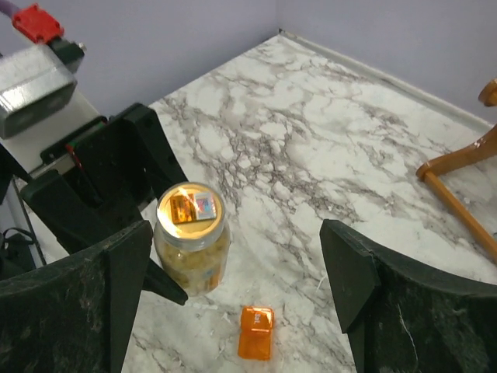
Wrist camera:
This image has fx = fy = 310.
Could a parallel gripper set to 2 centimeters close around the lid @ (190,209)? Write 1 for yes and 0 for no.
0

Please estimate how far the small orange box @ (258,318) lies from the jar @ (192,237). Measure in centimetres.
24.7 centimeters.

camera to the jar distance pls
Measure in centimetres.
16.6 centimeters.

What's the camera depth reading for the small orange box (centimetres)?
37.1 centimeters.

